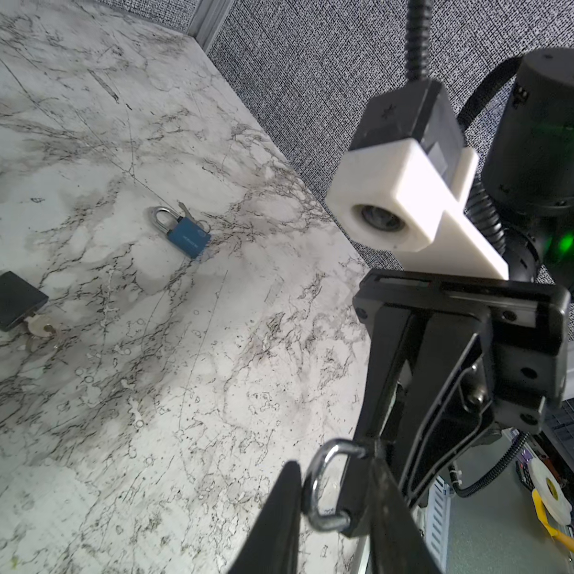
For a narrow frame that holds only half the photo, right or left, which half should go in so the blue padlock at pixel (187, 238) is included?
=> left
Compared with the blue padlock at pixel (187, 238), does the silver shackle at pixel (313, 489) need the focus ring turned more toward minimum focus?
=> yes
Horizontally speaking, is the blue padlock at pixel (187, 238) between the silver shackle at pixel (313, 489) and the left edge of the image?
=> yes
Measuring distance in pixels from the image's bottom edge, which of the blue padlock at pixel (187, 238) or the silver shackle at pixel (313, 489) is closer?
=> the silver shackle
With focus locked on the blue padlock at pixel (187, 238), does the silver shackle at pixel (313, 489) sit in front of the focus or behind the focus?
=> in front of the focus
